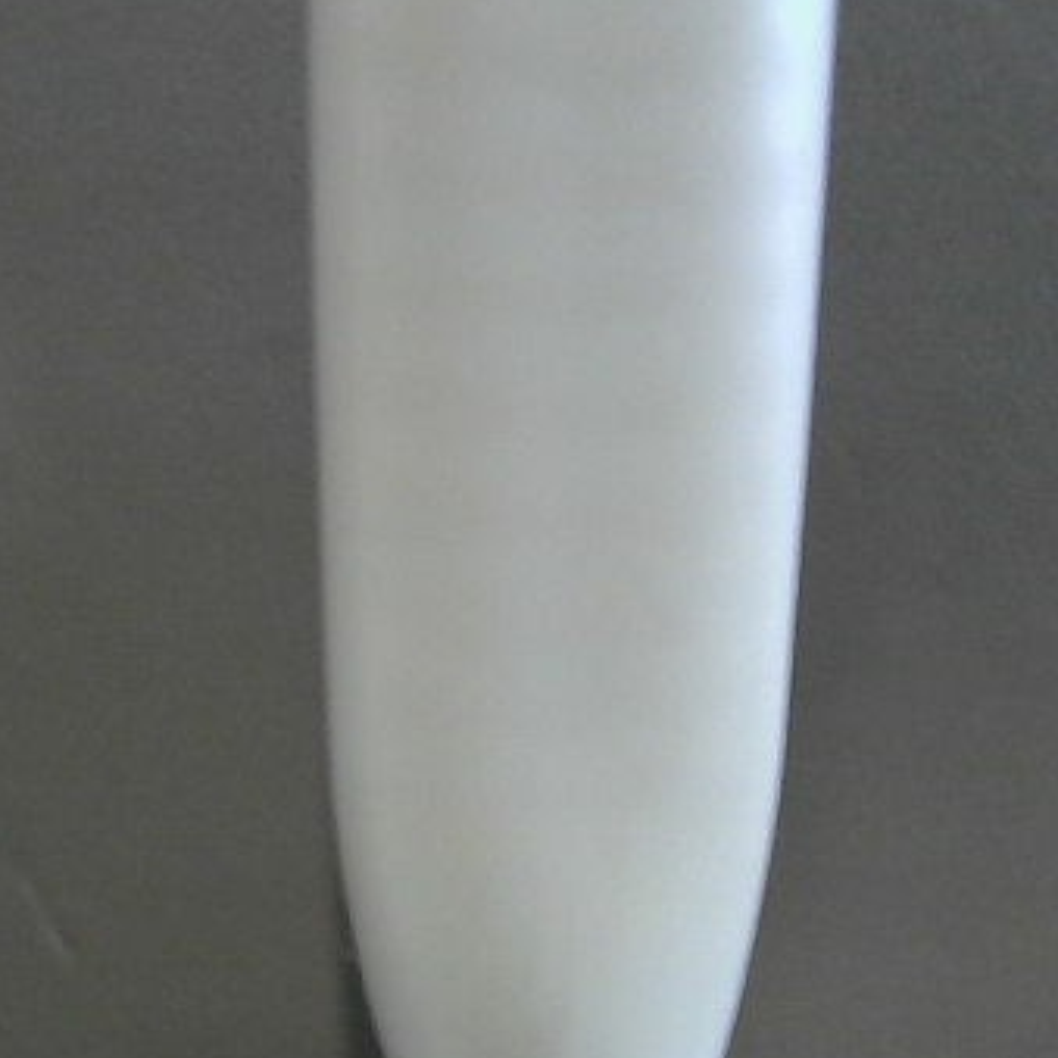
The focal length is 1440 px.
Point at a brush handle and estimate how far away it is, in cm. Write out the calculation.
Position in the image: (575, 120)
Edge pixels: (329, 680), (788, 680)
Size in pixels = 788 - 329 = 459 px
Real size ≈ 4.4 cm
Distance = focal length · real size / size in pixels = 1440 · 4.4 / 459 = 13.8 cm
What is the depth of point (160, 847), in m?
0.218
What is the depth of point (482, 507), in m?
0.129
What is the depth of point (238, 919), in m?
0.220
